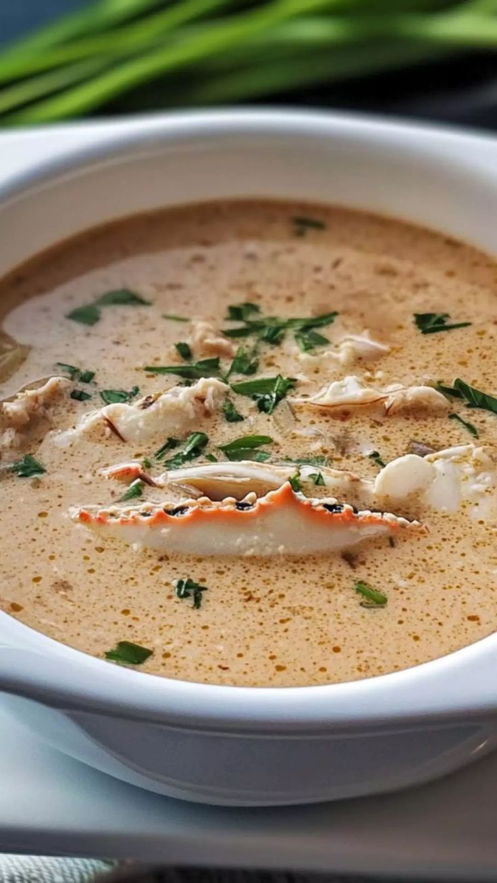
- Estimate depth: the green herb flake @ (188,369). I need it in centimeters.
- Its depth is about 35.6 cm.
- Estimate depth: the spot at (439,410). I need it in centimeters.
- Its depth is about 34.7 cm.
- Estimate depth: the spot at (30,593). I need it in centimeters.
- Its depth is about 31.4 cm.
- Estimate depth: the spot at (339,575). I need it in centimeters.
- Its depth is about 31.7 cm.
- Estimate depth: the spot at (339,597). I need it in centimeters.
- Its depth is about 31.3 cm.
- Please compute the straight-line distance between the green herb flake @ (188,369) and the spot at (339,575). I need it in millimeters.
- Straight line: 62 mm.
